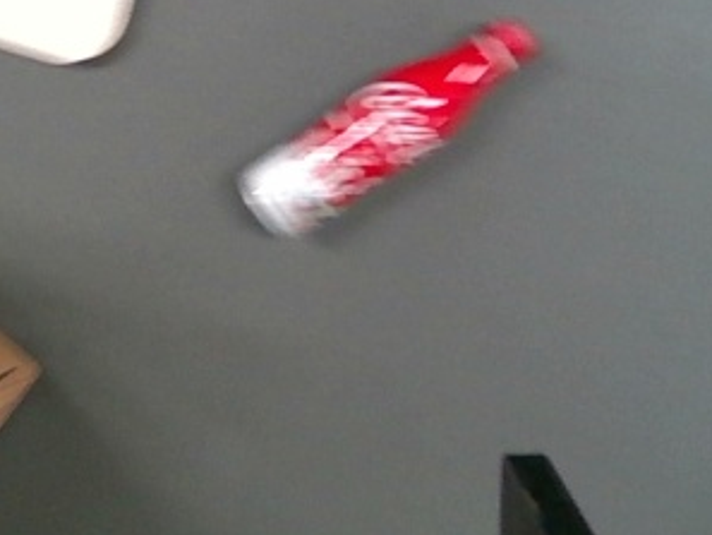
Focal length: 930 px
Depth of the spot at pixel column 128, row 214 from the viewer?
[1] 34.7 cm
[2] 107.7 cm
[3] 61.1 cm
3

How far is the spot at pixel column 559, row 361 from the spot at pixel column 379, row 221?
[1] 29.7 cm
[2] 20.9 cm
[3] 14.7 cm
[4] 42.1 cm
3

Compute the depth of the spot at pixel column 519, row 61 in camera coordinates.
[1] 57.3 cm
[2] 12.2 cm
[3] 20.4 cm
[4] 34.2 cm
1

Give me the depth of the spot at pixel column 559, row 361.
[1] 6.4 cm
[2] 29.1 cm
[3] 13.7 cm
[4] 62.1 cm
4

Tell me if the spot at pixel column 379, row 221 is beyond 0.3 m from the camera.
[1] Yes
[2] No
1

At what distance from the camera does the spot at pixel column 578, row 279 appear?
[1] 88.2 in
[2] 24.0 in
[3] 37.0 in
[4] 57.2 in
2

